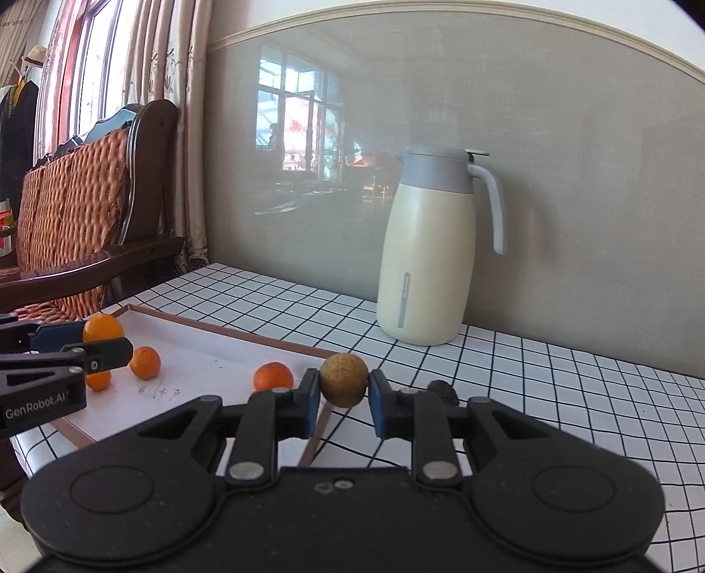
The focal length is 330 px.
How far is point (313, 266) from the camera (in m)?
0.667
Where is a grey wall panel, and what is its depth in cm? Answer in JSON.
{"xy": [573, 154], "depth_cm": 38.9}
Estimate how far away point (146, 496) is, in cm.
4.3
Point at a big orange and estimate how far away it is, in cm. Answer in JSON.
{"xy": [102, 329], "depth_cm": 17.0}
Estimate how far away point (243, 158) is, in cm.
66.0
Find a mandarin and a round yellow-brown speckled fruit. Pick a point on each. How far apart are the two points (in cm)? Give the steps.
Mandarin: at (273, 376), depth ≈ 32.7 cm
Round yellow-brown speckled fruit: at (344, 380), depth ≈ 13.3 cm
Gap across the image ≈ 8.5 cm
Depth gap = 32.7 - 13.3 = 19.4 cm
Straight-line distance = √(gap across the image² + depth gap²) = √(8.5² + 19.4²) = 21.2 cm
